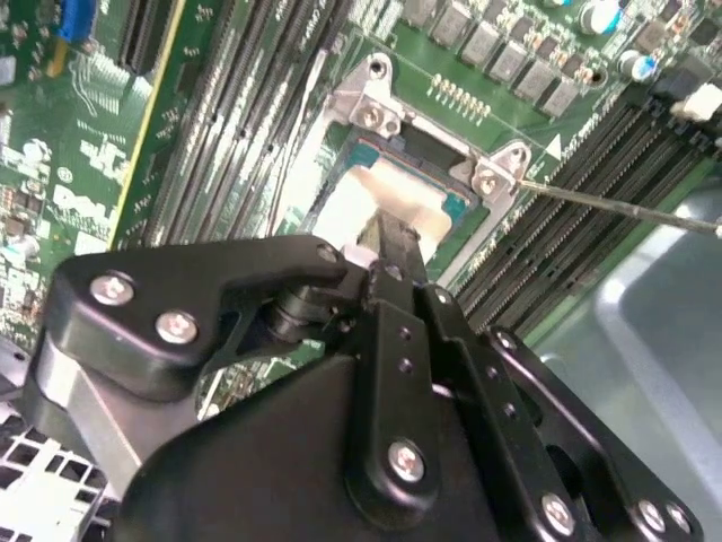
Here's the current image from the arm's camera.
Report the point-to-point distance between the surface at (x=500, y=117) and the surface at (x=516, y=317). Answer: about 0.085 meters
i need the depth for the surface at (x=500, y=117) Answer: about 0.149 meters
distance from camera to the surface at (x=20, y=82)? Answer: about 0.124 meters
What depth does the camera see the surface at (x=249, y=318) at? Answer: about 0.101 meters
